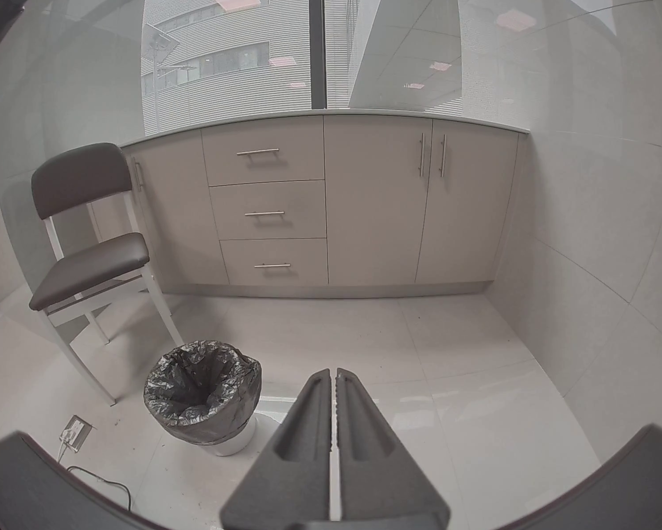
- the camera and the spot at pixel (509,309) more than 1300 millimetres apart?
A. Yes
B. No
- B
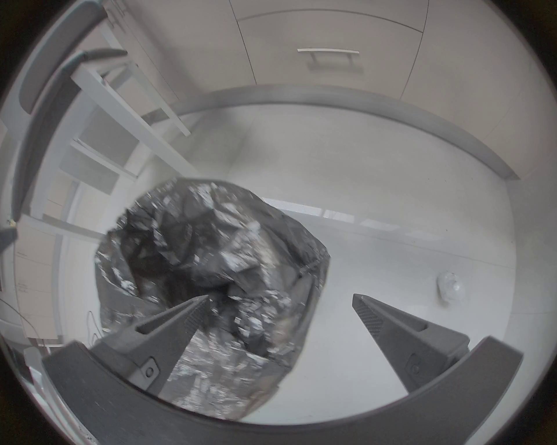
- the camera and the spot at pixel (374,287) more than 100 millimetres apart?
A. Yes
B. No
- A
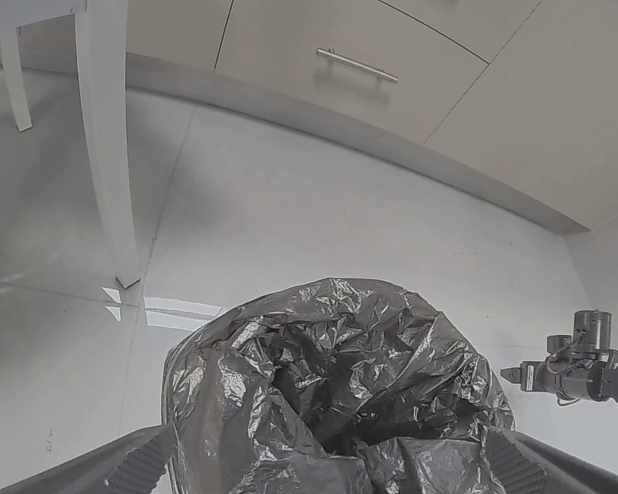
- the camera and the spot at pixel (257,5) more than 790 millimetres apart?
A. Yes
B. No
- B
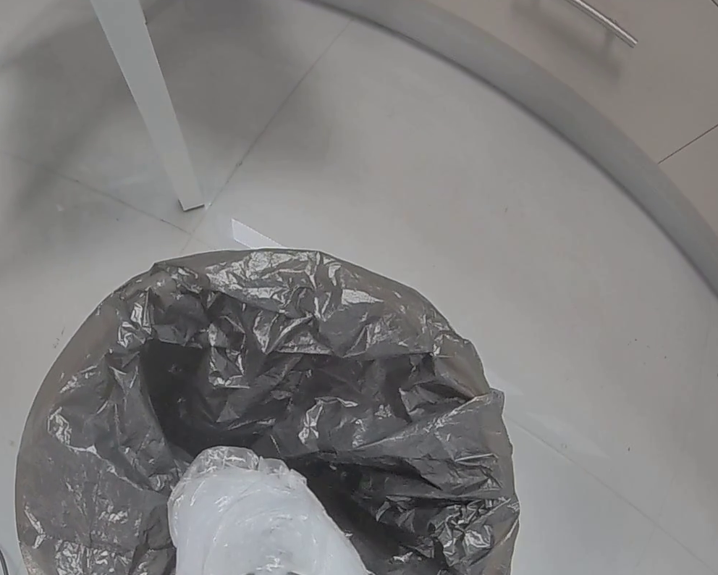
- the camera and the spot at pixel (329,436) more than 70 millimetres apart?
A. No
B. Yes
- B
